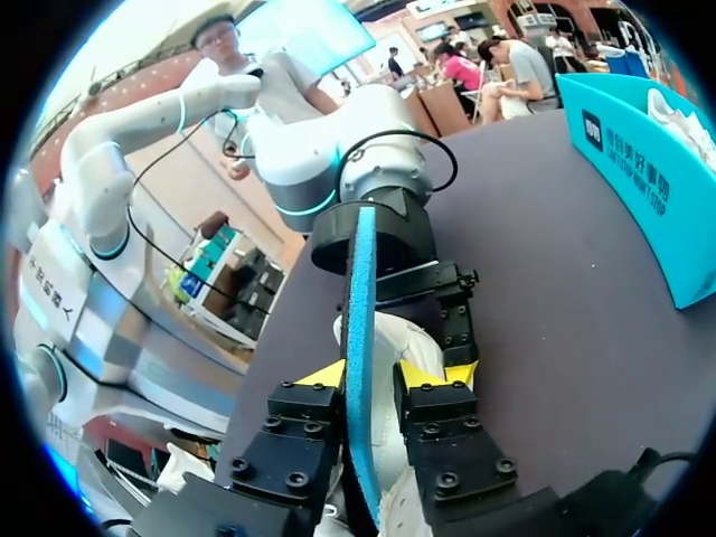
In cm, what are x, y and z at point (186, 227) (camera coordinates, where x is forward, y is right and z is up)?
(187.6, -198.1, 50.2)

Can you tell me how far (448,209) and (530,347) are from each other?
25.3cm

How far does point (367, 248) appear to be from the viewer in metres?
0.09

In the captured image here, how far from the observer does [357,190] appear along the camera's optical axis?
21.5cm

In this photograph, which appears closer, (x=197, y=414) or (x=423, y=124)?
(x=197, y=414)

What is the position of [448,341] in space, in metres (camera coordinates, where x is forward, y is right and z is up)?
(0.159, 0.053, -0.048)

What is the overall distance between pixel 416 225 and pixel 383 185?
0.181 ft

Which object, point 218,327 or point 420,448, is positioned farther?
point 218,327

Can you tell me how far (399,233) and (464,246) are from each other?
16.6 cm

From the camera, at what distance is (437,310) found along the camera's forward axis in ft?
0.84

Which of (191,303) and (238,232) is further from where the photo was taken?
(238,232)

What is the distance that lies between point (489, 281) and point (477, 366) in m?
0.10

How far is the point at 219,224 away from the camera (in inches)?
61.95

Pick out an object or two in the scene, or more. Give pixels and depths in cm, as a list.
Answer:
- insole [359, 324]: 8.5 cm

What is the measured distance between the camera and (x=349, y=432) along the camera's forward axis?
0.08m

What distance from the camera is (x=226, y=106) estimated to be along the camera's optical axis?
1.165ft

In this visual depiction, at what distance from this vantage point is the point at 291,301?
443mm

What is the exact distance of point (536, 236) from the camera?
233 millimetres
